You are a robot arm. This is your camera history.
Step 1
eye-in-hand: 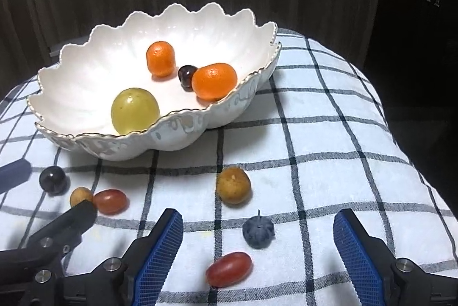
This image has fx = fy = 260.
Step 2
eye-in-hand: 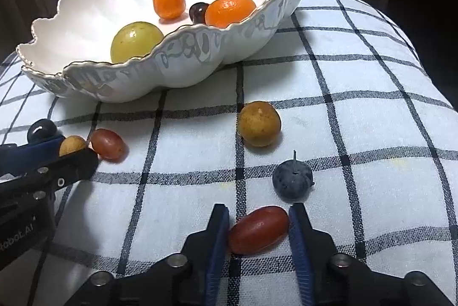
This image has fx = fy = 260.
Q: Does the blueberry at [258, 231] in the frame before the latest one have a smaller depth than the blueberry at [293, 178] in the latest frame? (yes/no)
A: no
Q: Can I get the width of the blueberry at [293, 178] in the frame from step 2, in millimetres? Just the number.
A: 22
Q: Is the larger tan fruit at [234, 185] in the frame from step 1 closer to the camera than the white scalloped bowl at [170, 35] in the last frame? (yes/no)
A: no
